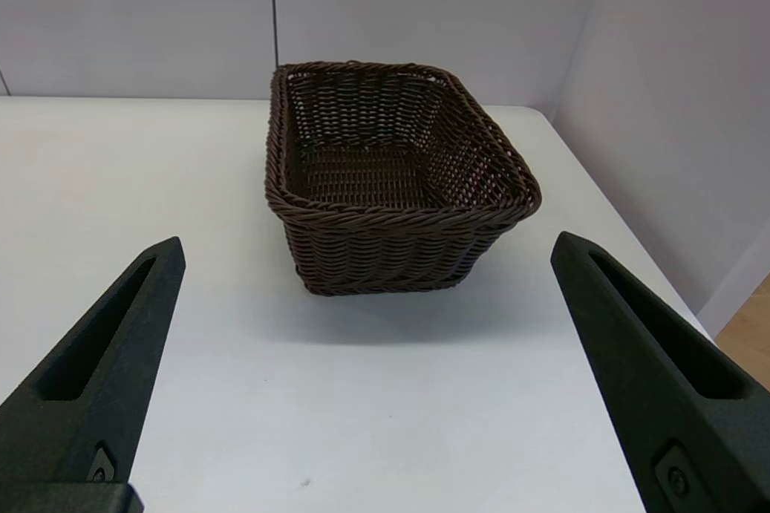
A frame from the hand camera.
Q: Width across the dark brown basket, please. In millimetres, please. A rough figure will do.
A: Approx. 197 millimetres
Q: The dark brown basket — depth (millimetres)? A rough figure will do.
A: Approx. 535 millimetres
